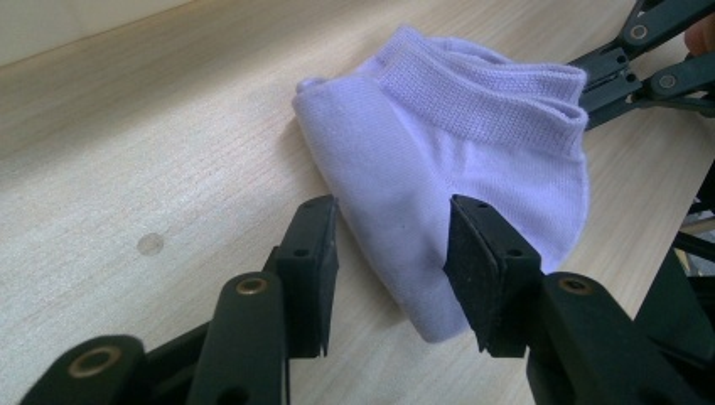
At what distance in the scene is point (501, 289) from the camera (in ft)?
0.22

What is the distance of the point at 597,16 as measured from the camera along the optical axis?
0.695ft

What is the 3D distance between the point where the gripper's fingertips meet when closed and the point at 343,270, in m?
0.02

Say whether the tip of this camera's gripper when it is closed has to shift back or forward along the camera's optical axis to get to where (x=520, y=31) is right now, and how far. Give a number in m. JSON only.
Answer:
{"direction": "forward", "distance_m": 0.069}

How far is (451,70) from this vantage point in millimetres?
112

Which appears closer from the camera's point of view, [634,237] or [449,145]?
[449,145]

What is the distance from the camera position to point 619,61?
0.424 ft

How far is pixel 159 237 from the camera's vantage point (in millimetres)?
105

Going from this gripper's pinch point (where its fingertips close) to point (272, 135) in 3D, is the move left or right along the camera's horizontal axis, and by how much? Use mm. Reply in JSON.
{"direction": "left", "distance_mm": 38}

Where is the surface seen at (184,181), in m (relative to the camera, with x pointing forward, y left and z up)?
(0.110, 0.052, 0.006)

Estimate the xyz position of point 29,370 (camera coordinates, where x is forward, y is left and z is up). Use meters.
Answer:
(0.088, 0.080, -0.041)

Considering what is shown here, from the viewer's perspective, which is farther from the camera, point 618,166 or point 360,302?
point 618,166

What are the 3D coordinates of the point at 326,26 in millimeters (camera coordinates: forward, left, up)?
(140, 12, 68)

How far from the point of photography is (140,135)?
108 millimetres

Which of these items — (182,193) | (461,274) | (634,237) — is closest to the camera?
(461,274)

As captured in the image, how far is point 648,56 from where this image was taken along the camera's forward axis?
21.6 cm

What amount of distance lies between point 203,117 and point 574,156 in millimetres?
117

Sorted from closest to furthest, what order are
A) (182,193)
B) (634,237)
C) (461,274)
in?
(461,274) → (182,193) → (634,237)

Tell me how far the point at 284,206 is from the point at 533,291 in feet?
0.26

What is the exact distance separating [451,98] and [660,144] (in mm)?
163

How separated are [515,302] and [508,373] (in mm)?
88

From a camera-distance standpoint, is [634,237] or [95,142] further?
[634,237]

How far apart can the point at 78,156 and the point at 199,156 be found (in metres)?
0.03

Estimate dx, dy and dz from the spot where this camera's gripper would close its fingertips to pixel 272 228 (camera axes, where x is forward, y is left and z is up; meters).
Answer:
(0.003, 0.037, -0.001)

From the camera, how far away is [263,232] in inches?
4.56

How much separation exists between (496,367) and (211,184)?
0.12 meters

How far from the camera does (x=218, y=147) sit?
0.12 m
